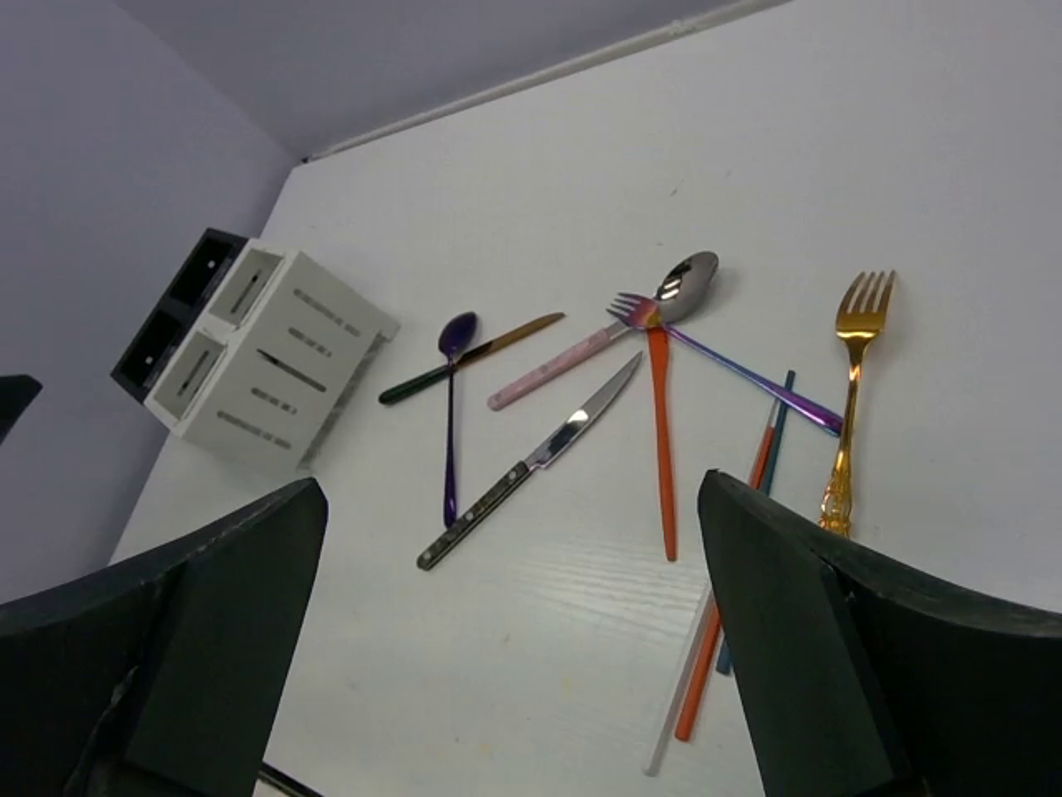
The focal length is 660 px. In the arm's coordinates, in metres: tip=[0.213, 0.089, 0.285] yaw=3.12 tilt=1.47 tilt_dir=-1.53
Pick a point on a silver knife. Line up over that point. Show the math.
Silver knife: at (588, 414)
Spot straight below the gripper: (800, 675)
Gap right in the image ≈ -0.107 m
Gap up in the image ≈ 0.189 m
Image right, in the arm's axes = (cos(yaw), sin(yaw)) = (cos(3.12), sin(3.12)) = (-1.000, 0.022)
Image up, in the arm's axes = (-sin(yaw), cos(yaw)) = (-0.022, -1.000)
Move = gap right × image right + gap up × image up = -0.107 × (-1.000, 0.022) + 0.189 × (-0.022, -1.000) = (0.103, -0.191) m
Target = tip + move = (0.213, 0.089) + (0.103, -0.191) = (0.316, -0.102) m
Distance to move = √(0.103² + (-0.191)²) = 0.217 m
Lined up already (within 0.02 m)? 0.217 ≥ 0.02, so no
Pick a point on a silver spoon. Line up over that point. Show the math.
Silver spoon: at (684, 289)
Spot straight below the gripper: (800, 675)
Gap right in the image ≈ -0.016 m
Gap up in the image ≈ 0.248 m
Image right, in the arm's axes = (cos(yaw), sin(yaw)) = (cos(3.12), sin(3.12)) = (-1.000, 0.022)
Image up, in the arm's axes = (-sin(yaw), cos(yaw)) = (-0.022, -1.000)
Move = gap right × image right + gap up × image up = -0.016 × (-1.000, 0.022) + 0.248 × (-0.022, -1.000) = (0.011, -0.248) m
Target = tip + move = (0.213, 0.089) + (0.011, -0.248) = (0.224, -0.159) m
Distance to move = √(0.011² + (-0.248)²) = 0.248 m
Lined up already (within 0.02 m)? 0.248 ≥ 0.02, so no
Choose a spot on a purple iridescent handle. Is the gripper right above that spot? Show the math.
Purple iridescent handle: at (817, 414)
Spot straight below the gripper: (800, 675)
Gap right in the image ≈ 0.042 m
Gap up in the image ≈ 0.139 m
Image right, in the arm's axes = (cos(yaw), sin(yaw)) = (cos(3.12), sin(3.12)) = (-1.000, 0.022)
Image up, in the arm's axes = (-sin(yaw), cos(yaw)) = (-0.022, -1.000)
Move = gap right × image right + gap up × image up = 0.042 × (-1.000, 0.022) + 0.139 × (-0.022, -1.000) = (-0.045, -0.138) m
Target = tip + move = (0.213, 0.089) + (-0.045, -0.138) = (0.168, -0.049) m
Distance to move = √((-0.045)² + (-0.138)²) = 0.145 m
Lined up (within 0.02 m)? 0.145 ≥ 0.02, so no
